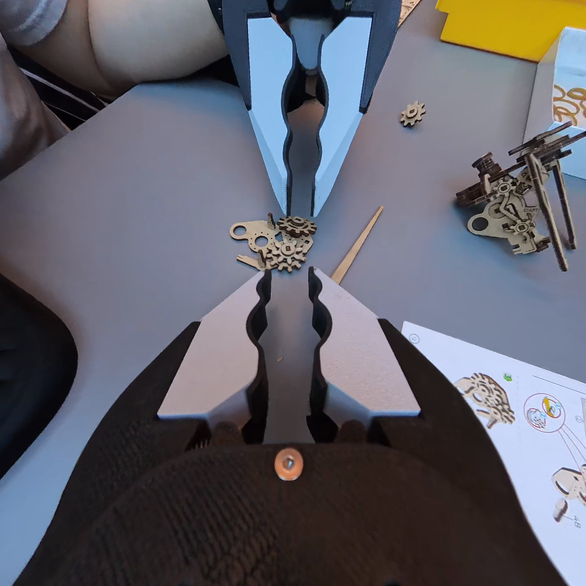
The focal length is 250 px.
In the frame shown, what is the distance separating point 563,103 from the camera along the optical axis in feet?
0.864

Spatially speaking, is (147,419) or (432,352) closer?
(147,419)

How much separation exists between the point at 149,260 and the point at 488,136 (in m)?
0.332

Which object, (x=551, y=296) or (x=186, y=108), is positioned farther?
(x=186, y=108)

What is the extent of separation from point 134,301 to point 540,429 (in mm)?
260

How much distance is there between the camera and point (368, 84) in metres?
0.138

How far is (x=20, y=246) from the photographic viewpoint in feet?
0.616

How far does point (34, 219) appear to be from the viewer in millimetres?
198

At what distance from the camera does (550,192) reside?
213mm

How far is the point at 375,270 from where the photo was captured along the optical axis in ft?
0.592

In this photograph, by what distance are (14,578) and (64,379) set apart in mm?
87

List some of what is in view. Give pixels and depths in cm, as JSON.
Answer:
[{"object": "yellow box", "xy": [491, 28], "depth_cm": 29.0}, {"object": "loose gear", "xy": [412, 114], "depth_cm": 23.9}, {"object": "white box", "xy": [564, 95], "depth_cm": 26.9}]

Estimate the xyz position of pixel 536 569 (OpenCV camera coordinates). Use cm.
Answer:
(4.0, 4.6, 4.1)

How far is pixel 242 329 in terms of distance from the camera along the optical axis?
9.1 centimetres

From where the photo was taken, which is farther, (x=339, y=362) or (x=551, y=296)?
(x=551, y=296)

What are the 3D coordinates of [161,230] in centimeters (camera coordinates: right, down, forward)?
(-10.4, -5.0, 19.5)

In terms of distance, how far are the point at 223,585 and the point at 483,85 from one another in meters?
0.433

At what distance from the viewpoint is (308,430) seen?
13.8 centimetres
